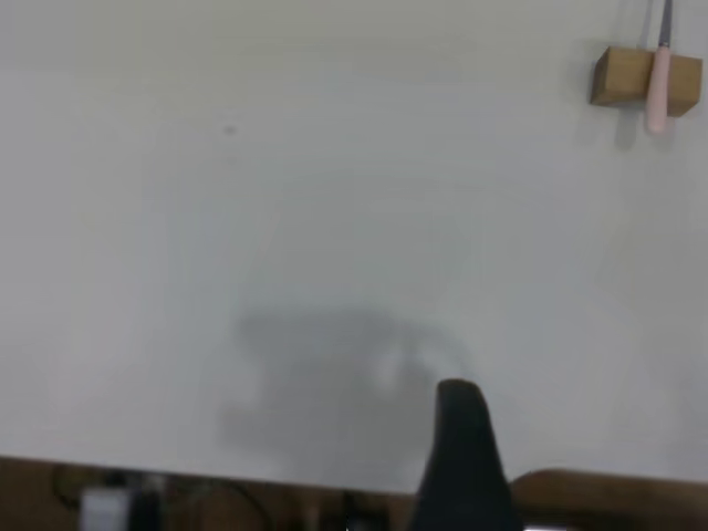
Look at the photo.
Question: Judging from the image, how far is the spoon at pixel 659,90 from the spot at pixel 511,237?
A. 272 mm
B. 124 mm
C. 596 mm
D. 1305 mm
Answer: B.

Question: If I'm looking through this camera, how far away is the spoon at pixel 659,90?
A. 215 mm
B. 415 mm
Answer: B.

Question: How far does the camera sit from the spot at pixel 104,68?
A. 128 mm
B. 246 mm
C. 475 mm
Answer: C.

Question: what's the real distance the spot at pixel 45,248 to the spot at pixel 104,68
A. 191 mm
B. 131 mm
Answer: B.

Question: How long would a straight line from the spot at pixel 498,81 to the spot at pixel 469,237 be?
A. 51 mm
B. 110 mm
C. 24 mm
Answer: B.

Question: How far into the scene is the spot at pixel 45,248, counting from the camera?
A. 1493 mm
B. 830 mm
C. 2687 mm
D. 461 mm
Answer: D.

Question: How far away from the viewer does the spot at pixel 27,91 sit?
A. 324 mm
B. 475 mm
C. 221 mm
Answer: B.

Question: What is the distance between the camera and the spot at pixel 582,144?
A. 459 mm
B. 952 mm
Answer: A.

